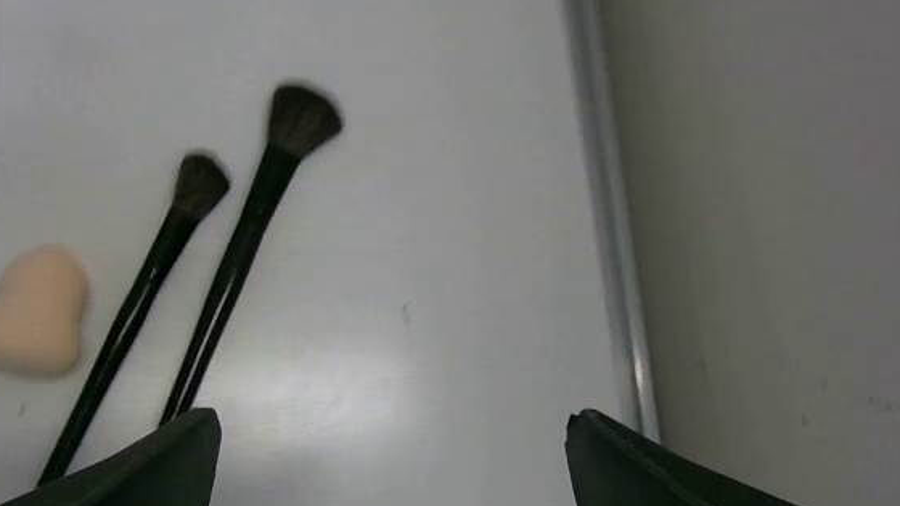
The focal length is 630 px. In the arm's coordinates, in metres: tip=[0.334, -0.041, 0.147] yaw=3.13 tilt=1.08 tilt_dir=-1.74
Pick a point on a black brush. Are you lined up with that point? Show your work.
Black brush: at (302, 114)
Going straight down, the gripper lands at: (291, 440)
Gap right in the picture ≈ -0.002 m
Gap up in the picture ≈ 0.162 m
Picture right, in the arm's axes = (cos(yaw), sin(yaw)) = (cos(3.13), sin(3.13)) = (-1.000, 0.012)
Picture up, in the arm's axes = (-sin(yaw), cos(yaw)) = (-0.012, -1.000)
Move = gap right × picture right + gap up × picture up = -0.002 × (-1.000, 0.012) + 0.162 × (-0.012, -1.000) = (0.000, -0.162) m
Goal = tip + move = (0.334, -0.041) + (0.000, -0.162) = (0.334, -0.203) m
Length of the move = √(0.000² + (-0.162)²) = 0.162 m
Lined up (within 0.02 m)? 0.162 ≥ 0.02, so no
